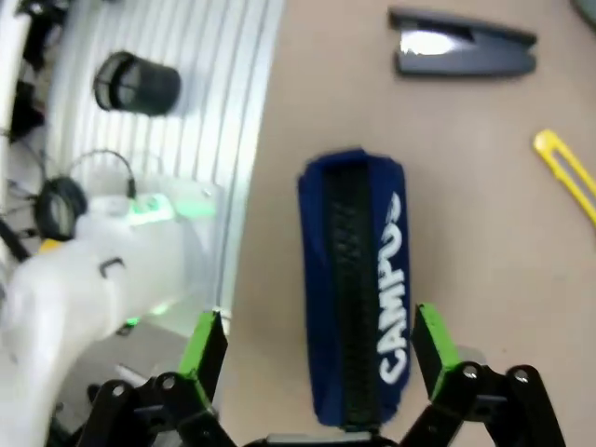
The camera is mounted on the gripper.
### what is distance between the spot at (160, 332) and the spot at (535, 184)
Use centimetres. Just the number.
55.3

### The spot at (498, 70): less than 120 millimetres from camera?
No

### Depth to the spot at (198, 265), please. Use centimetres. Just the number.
45.8

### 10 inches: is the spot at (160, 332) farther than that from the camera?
Yes

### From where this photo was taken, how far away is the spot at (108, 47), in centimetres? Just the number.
44.9

